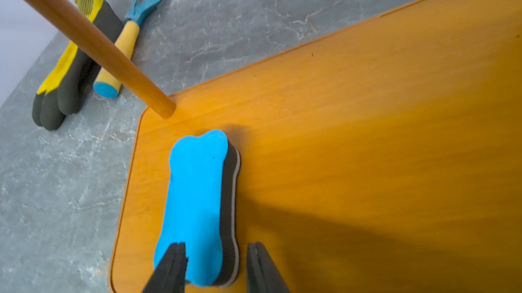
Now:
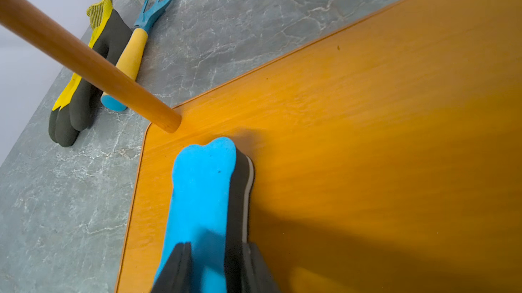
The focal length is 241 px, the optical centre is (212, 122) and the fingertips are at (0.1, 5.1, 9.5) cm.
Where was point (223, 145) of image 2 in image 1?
[216, 136]
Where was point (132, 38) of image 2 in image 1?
[124, 30]
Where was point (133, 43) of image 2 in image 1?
[126, 35]
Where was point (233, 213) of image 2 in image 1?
[225, 192]
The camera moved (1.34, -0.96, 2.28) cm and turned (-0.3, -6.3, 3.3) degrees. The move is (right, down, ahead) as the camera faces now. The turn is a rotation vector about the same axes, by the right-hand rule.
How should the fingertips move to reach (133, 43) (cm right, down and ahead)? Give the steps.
In image 1: (126, 35)
Lens distortion: small
With the camera's turn undone = (126, 35) rotated by (0.3, 6.3, -3.3) degrees = (150, 41)
Parallax in x = 150 - 133 = 17 px
Pixels from centre = 150 - 212 = -62 px
Depth = (focal length * move right - pixels from centre * move ahead) / parallax = (241 * 1.34 - (-62) * 2.28) / 17 = (322.94 - (-141.36)) / 17 = 464.3 / 17 = 27.3 cm
Right of the camera ≈ -8.9 cm
Down from the camera ≈ -8.4 cm
Offset = (right, down, depth) - fingertips = (-8.9, -8.4, 27.3) - (0.1, 5.1, 9.5) = (-9.0, -13.5, 17.8) cm
Would closing now pinch that exact spot? no
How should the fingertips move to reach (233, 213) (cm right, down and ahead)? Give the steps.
In image 1: (225, 192)
Lens distortion: small
With the camera's turn undone = (225, 192) rotated by (0.3, 6.3, -3.3) degrees = (256, 190)
Parallax in x = 256 - 233 = 23 px
Pixels from centre = 256 - 212 = 44 px
Depth = (focal length * move right - pixels from centre * move ahead) / parallax = (241 * 1.34 - 44 * 2.28) / 23 = (322.94 - 100.32) / 23 = 222.62 / 23 = 9.7 cm
Right of the camera ≈ 0.8 cm
Down from the camera ≈ 3.4 cm
Offset = (right, down, depth) - fingertips = (0.8, 3.4, 9.7) - (0.1, 5.1, 9.5) = (0.7, -1.7, 0.2) cm
Would closing now pinch that exact spot? maybe
